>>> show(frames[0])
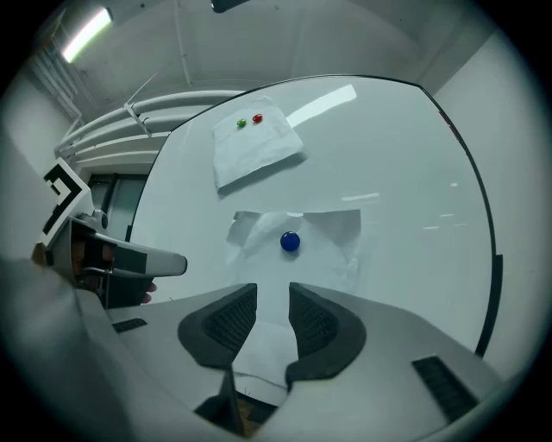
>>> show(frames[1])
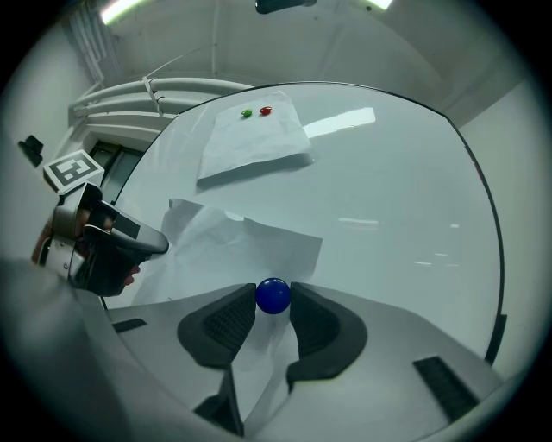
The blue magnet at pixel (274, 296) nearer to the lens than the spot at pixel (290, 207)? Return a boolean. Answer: True
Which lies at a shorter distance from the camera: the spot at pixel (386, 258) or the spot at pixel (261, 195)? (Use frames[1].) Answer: Closer: the spot at pixel (386, 258)
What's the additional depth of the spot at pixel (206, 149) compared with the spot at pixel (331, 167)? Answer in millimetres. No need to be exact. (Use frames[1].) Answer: 77 millimetres farther.
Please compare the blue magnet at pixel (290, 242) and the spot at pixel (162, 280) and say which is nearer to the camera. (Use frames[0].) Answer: It looks like the blue magnet at pixel (290, 242) is nearer.
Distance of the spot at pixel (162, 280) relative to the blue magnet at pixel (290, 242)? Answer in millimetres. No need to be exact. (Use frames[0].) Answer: About 356 millimetres apart.
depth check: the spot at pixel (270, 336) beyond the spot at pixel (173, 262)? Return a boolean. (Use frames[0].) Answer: True
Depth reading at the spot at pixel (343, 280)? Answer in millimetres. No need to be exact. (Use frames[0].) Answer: Its depth is about 159 millimetres.
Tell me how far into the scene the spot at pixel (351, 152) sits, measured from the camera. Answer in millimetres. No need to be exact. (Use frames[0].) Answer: 206 millimetres or so.
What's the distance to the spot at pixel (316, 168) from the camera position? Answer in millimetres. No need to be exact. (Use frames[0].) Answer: About 218 millimetres from the camera.
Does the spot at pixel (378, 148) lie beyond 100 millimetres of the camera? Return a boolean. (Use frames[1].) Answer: True
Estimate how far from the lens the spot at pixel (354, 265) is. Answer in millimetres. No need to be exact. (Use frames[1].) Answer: About 117 millimetres.
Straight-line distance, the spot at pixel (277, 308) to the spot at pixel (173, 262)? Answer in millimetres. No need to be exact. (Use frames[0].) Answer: I'd say 155 millimetres.
